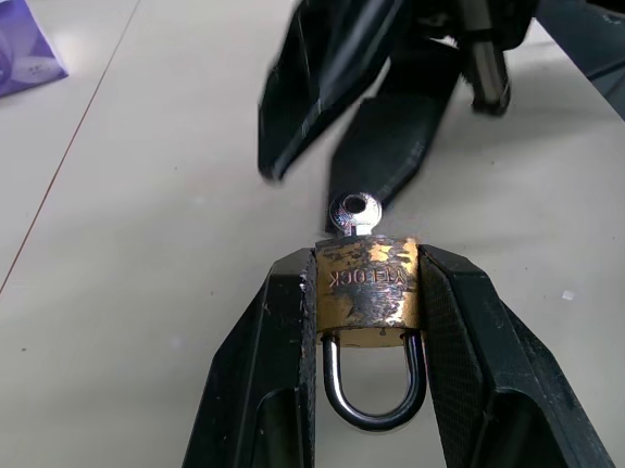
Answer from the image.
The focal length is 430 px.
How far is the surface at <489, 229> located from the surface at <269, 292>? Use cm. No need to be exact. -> 18 cm.
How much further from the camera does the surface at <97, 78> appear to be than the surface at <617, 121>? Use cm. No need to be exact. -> 9 cm.
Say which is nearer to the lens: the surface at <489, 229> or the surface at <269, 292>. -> The surface at <269, 292>.
